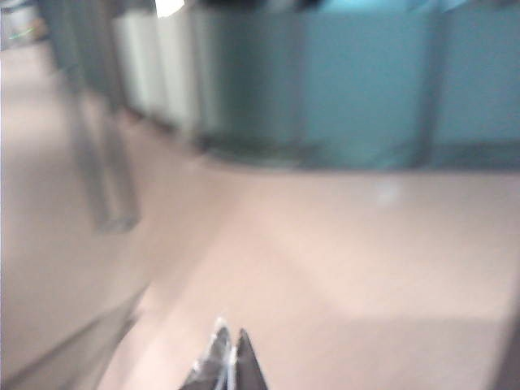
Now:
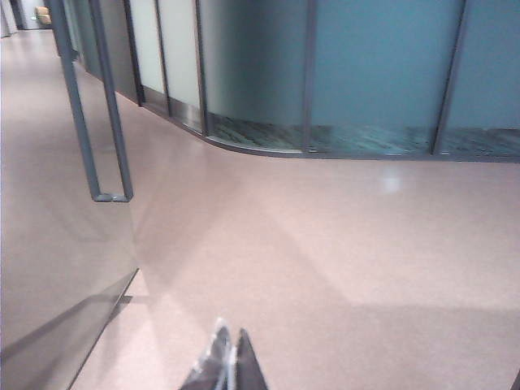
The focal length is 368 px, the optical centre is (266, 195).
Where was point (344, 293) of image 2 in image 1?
[340, 307]
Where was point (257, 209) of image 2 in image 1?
[256, 224]
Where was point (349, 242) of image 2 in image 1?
[345, 256]
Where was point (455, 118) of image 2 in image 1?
[445, 129]
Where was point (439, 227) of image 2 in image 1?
[430, 239]
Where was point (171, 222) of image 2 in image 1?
[175, 239]
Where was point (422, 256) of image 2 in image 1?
[414, 268]
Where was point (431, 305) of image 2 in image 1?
[423, 316]
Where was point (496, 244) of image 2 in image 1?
[485, 255]
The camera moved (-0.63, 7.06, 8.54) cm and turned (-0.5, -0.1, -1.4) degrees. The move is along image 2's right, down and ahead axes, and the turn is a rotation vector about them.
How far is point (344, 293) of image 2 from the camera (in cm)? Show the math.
In image 1: (340, 307)
Lens distortion: small
With the camera's turn undone = (340, 307) rotated by (0.5, 0.1, 1.4) degrees = (338, 305)
Disparity in y = 305 - 293 = 12 px
Pixels from centre = 305 - 195 = 110 px
Depth = (focal length * move down - pixels from centre * move ahead) / disparity = (368 * 7.06 - 110 * 8.54) / 12 = (2598.08 - 939.4) / 12 = 1658.68 / 12 = 138.2 cm
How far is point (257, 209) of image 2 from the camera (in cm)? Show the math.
In image 1: (256, 224)
Lens distortion: small
With the camera's turn undone = (256, 224) rotated by (0.5, 0.1, 1.4) degrees = (256, 221)
Disparity in y = 221 - 209 = 12 px
Pixels from centre = 221 - 195 = 26 px
Depth = (focal length * move down - pixels from centre * move ahead) / disparity = (368 * 7.06 - 26 * 8.54) / 12 = (2598.08 - 222.04) / 12 = 2376.04 / 12 = 198.0 cm
